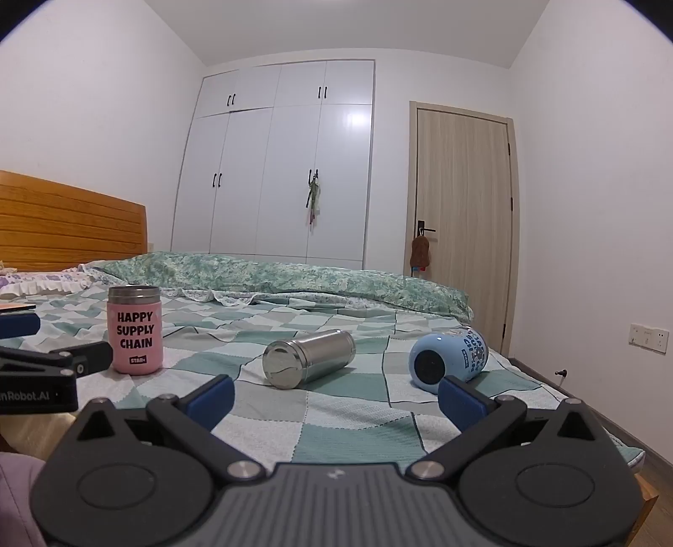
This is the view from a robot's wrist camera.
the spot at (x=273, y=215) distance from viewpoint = 94 inches
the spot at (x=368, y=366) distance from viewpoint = 19 inches
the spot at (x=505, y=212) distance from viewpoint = 85 inches
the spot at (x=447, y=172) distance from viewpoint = 86 inches
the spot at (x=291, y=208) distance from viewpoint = 93 inches
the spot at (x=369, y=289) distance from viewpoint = 45 inches
